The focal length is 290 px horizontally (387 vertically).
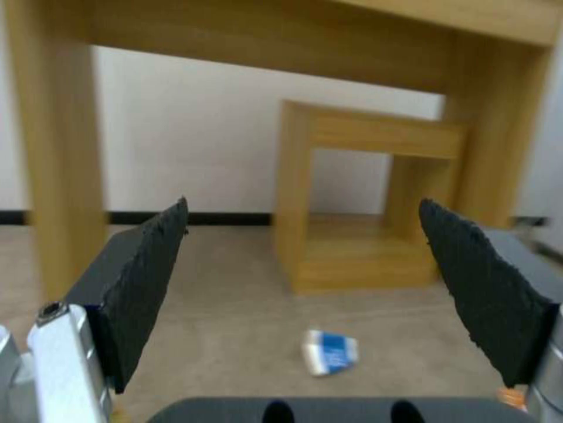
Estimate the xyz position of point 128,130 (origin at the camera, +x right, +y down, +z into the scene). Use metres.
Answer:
(-0.633, -0.250, 1.159)

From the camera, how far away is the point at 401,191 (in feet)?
4.09

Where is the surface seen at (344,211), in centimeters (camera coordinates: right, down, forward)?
(33.3, 0.1, 148.8)

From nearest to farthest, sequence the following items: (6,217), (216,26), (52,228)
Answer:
(52,228) < (216,26) < (6,217)

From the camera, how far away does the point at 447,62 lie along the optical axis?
109.4 centimetres

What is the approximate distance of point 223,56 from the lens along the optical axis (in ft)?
2.99

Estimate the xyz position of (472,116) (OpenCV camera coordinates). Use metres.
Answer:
(0.691, -0.258, 1.003)

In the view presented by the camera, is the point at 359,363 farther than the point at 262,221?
No

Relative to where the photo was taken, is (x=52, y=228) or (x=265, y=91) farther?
(x=265, y=91)

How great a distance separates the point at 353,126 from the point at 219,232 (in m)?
0.70

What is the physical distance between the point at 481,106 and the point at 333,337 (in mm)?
803

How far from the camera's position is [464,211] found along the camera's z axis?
1036mm

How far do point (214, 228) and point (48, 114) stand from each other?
0.76 m

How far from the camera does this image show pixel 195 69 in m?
1.16

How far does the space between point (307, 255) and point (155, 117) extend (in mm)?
760

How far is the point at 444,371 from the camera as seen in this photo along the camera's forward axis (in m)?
0.76

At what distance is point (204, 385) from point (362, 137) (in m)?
0.69

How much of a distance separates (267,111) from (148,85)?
499 mm

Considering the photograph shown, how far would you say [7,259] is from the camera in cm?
94.6

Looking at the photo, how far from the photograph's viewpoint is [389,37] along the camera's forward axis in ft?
3.29

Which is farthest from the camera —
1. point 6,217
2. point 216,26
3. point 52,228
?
point 6,217

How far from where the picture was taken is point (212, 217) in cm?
132.4

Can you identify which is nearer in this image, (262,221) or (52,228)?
(52,228)
